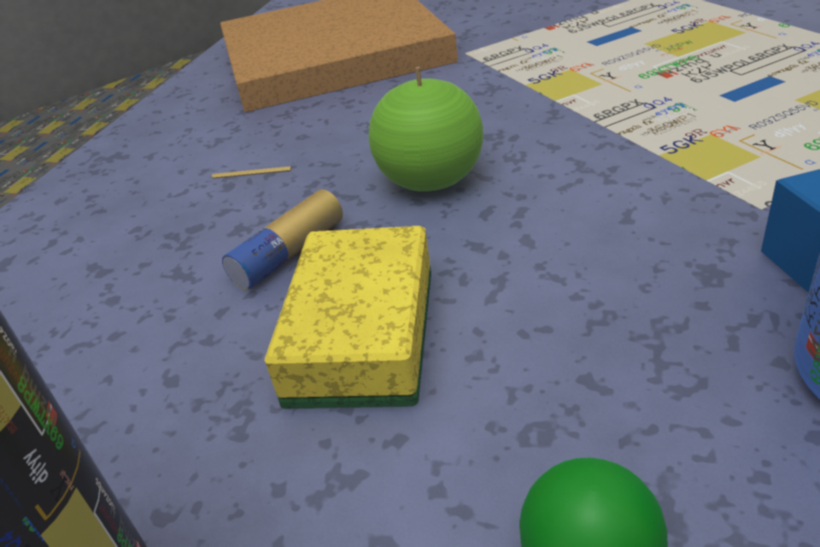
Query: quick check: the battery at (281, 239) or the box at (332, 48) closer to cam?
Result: battery
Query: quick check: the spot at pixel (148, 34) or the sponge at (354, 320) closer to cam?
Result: sponge at (354, 320)
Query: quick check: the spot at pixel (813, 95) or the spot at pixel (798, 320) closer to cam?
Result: spot at pixel (798, 320)
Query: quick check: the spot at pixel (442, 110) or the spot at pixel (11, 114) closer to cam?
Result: spot at pixel (442, 110)
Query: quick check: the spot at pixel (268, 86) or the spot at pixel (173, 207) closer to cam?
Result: spot at pixel (173, 207)
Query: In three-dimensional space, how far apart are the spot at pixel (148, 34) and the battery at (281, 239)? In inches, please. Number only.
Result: 115.5
